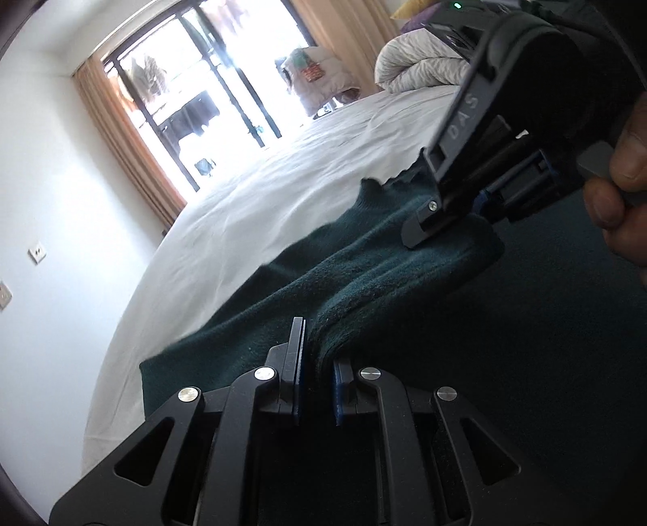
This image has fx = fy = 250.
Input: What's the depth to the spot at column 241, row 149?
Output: ~83.7 in
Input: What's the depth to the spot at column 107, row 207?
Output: ~48.8 in
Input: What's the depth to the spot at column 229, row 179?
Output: ~36.5 in
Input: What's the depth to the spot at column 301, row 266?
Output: ~7.8 in
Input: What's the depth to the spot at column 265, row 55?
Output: ~66.3 in
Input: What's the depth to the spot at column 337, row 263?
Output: ~6.4 in
